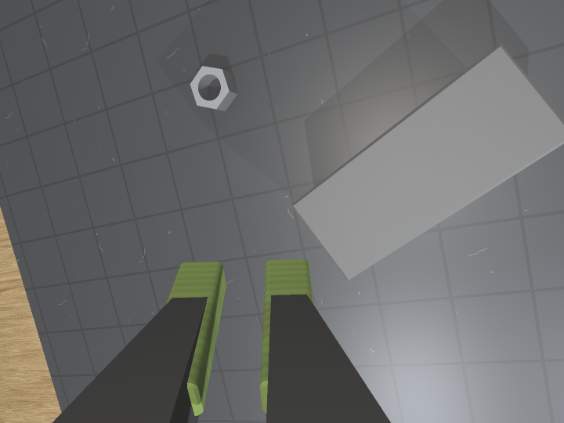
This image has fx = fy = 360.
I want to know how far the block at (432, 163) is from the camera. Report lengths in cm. around 16 cm
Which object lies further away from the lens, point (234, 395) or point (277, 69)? point (234, 395)
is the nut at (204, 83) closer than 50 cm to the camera yes
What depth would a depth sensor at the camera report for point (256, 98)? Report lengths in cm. around 24 cm
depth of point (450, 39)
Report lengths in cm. around 20 cm
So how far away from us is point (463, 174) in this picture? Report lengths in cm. around 16 cm
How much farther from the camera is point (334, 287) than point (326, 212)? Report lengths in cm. around 7 cm
